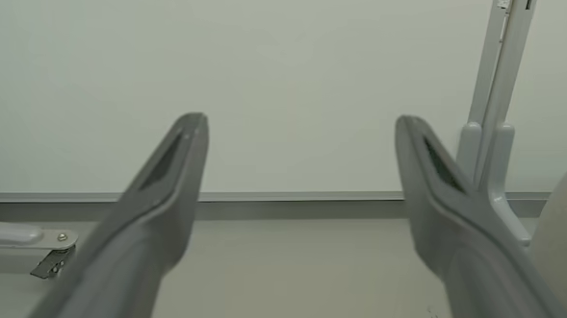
Prompt: The spot at pixel [77, 223] or the spot at pixel [154, 213]: which one is farther away from the camera?
Response: the spot at pixel [77, 223]

Prompt: The spot at pixel [281, 298] or the spot at pixel [277, 184]: which one is farther away from the camera?
Response: the spot at pixel [277, 184]

Prompt: In this picture, how far from the camera is the spot at pixel [255, 70]?
Response: roughly 82.0cm

